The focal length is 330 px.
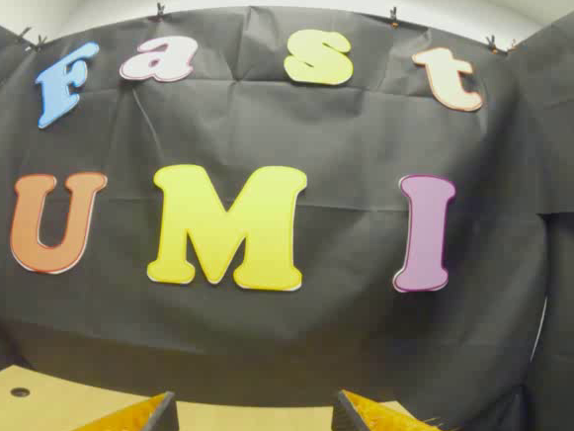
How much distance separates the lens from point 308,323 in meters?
0.660

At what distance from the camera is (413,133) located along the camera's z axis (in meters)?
0.770

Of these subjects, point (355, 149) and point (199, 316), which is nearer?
point (199, 316)

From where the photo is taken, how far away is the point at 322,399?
653mm

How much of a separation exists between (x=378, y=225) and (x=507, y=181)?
433mm

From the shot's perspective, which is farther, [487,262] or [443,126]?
[443,126]

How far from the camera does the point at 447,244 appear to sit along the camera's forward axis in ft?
2.293

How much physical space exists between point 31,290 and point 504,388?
1.365 m

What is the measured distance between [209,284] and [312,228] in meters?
0.270

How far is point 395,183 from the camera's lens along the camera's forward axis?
0.737m

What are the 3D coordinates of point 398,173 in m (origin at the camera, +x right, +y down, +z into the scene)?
(0.274, -0.123, 0.744)

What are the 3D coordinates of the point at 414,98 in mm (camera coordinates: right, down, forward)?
(360, -386, 794)

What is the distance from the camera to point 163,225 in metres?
0.696

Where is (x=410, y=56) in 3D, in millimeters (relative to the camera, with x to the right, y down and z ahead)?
(394, -583, 834)

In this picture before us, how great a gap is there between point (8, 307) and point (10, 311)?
0.015 m

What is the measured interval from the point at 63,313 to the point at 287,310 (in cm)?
56.6

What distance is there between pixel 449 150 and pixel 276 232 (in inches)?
20.43

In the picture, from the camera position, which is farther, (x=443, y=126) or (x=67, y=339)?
(x=443, y=126)

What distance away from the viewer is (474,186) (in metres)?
0.730

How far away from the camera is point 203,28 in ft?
2.817

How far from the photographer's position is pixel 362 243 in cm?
69.9
